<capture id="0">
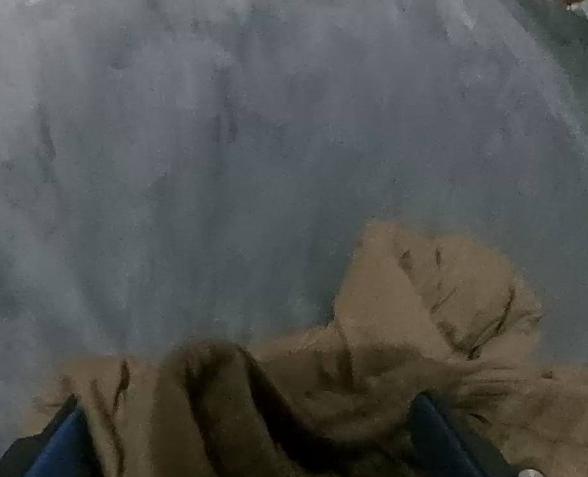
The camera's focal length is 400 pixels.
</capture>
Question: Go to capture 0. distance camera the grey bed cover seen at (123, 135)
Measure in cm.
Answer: 21.5cm.

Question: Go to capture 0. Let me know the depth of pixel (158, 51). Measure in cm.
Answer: 25.3cm.

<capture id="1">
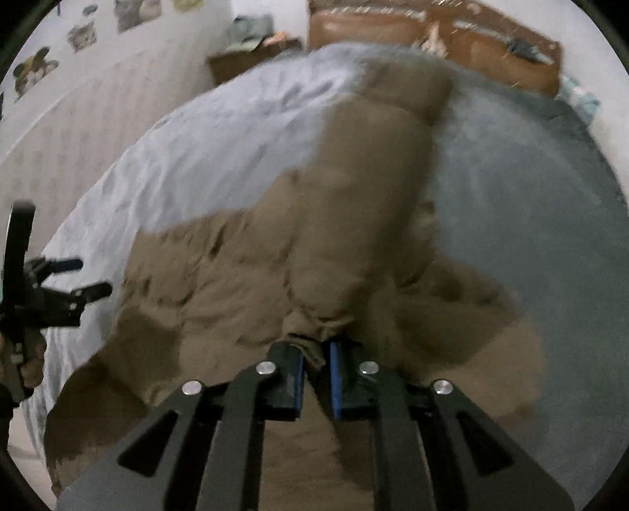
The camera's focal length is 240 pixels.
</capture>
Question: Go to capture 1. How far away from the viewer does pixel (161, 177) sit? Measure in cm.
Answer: 41.6cm.

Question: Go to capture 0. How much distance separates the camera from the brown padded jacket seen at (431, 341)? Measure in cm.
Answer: 20.7cm.

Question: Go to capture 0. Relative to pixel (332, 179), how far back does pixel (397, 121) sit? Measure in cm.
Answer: 8.2cm.

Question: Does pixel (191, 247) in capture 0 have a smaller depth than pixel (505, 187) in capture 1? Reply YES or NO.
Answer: YES.

